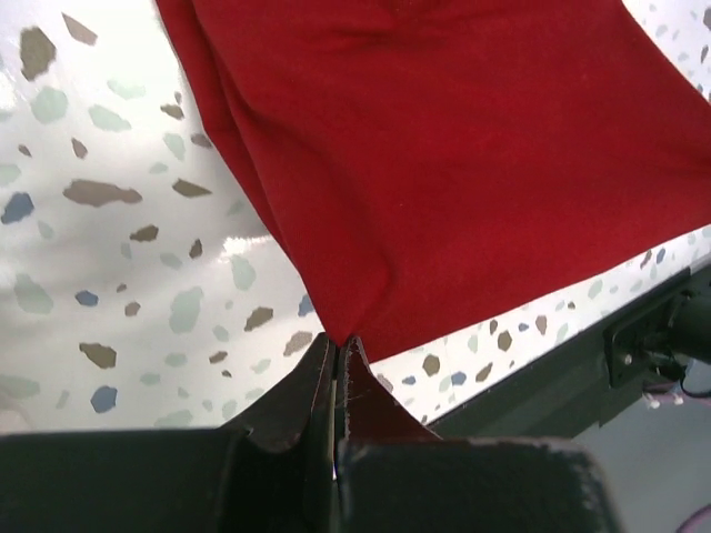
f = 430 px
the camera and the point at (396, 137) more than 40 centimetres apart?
No.
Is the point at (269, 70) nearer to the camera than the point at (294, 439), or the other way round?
The point at (294, 439).
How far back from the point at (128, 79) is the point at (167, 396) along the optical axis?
~4.8 centimetres.
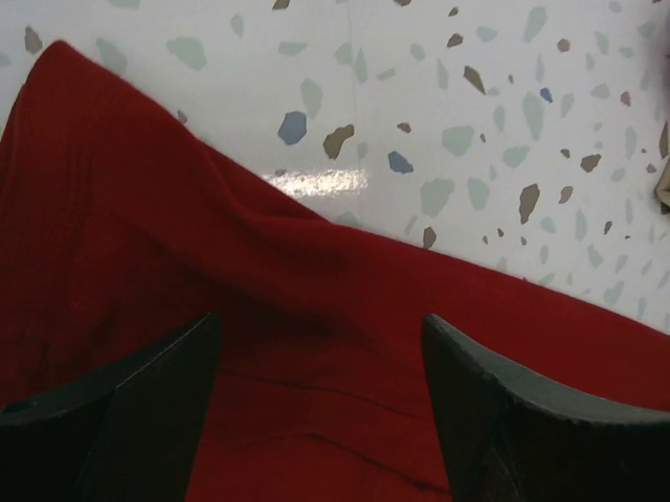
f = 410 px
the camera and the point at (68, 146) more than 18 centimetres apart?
No.
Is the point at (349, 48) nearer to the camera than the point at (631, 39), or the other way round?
The point at (349, 48).
